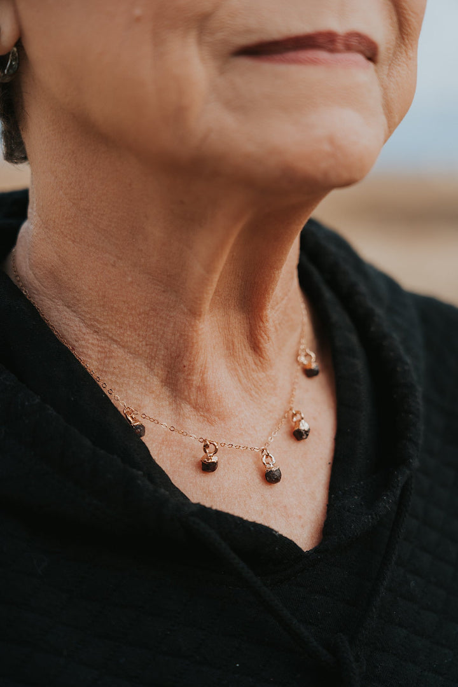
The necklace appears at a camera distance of 364 millimetres.
